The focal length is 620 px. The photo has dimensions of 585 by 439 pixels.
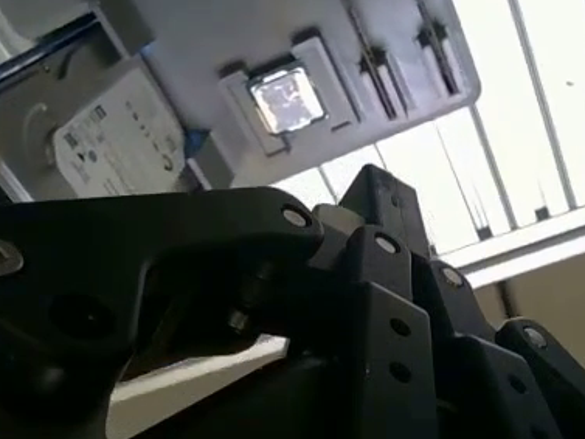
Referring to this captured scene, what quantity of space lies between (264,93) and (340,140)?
0.054 m

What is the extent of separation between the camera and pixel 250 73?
0.354 metres

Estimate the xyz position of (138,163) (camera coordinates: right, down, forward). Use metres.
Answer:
(-0.076, -0.028, 0.318)

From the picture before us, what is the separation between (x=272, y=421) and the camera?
0.075 metres

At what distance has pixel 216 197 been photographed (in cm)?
10.6

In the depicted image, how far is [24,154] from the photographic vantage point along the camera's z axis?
25.1cm

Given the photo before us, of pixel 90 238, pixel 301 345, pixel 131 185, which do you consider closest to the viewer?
pixel 90 238

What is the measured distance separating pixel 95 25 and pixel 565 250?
31.6 cm

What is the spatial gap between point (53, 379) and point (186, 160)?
0.969 ft

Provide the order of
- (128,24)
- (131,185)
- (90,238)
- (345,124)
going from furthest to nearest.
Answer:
(345,124) → (128,24) → (131,185) → (90,238)

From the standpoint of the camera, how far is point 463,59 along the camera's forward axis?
1.093 ft

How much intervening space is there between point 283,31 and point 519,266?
0.718 feet

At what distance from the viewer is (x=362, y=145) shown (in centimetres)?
36.9

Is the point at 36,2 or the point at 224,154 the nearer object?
the point at 36,2

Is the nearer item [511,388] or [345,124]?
[511,388]

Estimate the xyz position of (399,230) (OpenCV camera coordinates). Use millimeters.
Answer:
(23, 2, 132)

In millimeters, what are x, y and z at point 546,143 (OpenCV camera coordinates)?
(157, -47, 364)

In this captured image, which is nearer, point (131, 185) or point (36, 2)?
point (36, 2)

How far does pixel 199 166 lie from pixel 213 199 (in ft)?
0.821

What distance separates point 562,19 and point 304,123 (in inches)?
6.14

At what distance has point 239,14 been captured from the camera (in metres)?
0.339

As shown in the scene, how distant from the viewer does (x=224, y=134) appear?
1.235 feet

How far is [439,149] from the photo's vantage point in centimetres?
37.5
